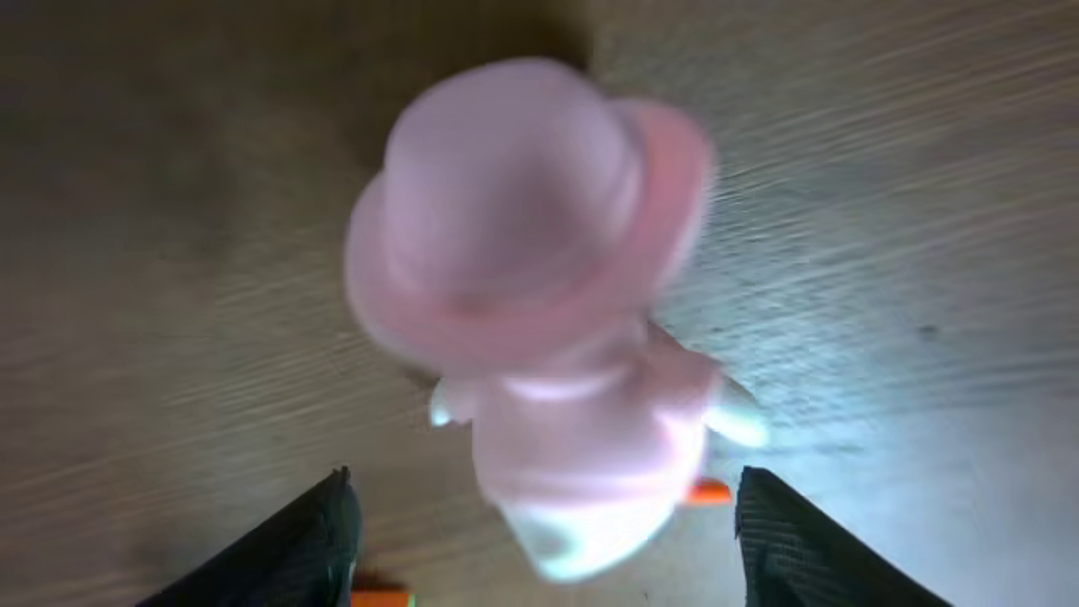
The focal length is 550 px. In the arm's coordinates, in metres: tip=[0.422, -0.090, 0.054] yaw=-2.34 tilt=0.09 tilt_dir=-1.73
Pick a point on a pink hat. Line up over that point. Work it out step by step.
Pink hat: pixel (530, 211)
Spot straight below the gripper: (526, 428)
Offset right in the image ≈ 0.001 m
Offset up in the image ≈ 0.045 m
Image right, in the arm's axes = (cos(yaw), sin(yaw)) = (cos(-2.34), sin(-2.34)) = (-0.696, -0.718)
Image up, in the arm's axes = (-sin(yaw), cos(yaw)) = (0.718, -0.696)
Move = offset right × image right + offset up × image up = 0.001 × (-0.696, -0.718) + 0.045 × (0.718, -0.696) = (0.032, -0.032) m
Goal = tip + move = (0.422, -0.090) + (0.032, -0.032) = (0.454, -0.122) m
Length of the move = √(0.032² + (-0.032)²) = 0.045 m
Lined up to begin with (within 0.02 m)? 0.045 ≥ 0.02, so no
